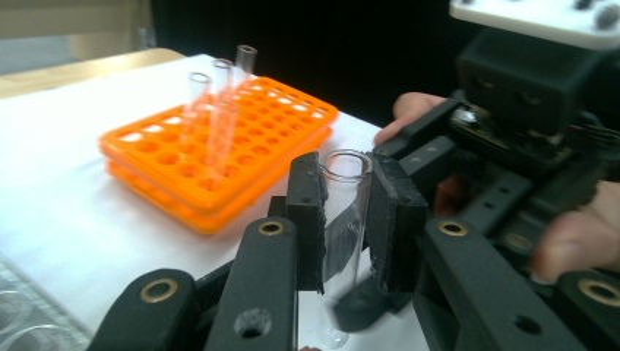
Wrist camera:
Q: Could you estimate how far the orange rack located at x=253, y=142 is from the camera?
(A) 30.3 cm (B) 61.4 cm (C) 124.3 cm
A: A
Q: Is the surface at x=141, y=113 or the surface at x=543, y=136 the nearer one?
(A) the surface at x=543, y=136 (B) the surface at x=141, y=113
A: A
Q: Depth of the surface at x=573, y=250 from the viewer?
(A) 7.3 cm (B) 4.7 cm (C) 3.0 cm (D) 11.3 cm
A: D
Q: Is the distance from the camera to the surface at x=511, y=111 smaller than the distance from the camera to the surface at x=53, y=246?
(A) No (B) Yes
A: B
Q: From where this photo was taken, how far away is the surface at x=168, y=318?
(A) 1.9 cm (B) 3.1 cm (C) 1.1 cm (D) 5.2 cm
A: D
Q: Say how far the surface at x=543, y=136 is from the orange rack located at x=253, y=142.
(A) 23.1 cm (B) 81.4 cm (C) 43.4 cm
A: A
